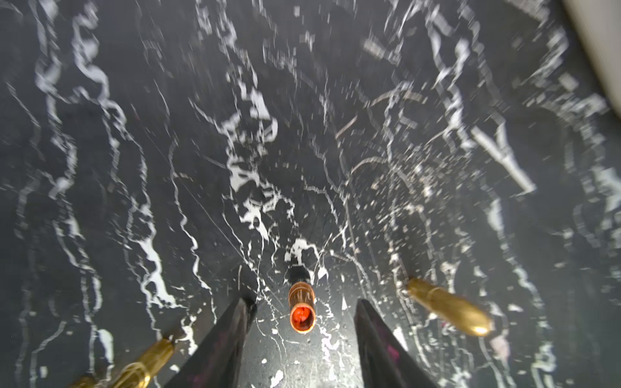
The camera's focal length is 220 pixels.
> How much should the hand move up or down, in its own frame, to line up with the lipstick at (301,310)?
3.5 cm down
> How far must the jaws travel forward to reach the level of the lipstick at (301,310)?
2.6 cm
